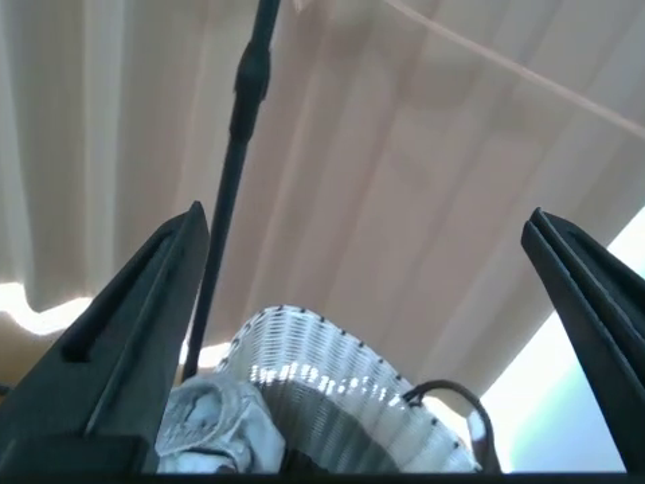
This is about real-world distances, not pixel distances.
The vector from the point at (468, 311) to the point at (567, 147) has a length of 452 mm.
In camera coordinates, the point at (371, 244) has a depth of 980 mm.
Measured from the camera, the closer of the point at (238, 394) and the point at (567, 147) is the point at (238, 394).
